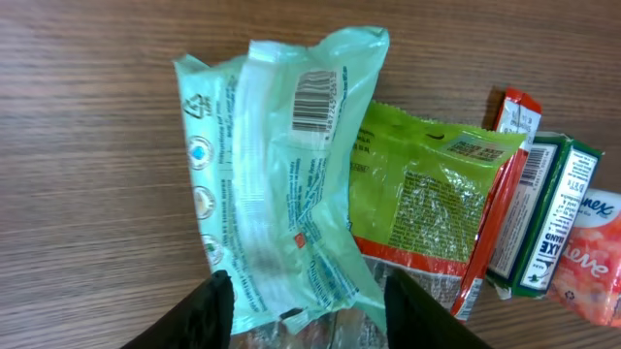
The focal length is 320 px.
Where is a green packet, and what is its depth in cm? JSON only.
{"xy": [425, 161], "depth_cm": 15.7}
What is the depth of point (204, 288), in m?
0.080
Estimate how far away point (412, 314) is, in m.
0.071
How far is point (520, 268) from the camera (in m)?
0.183
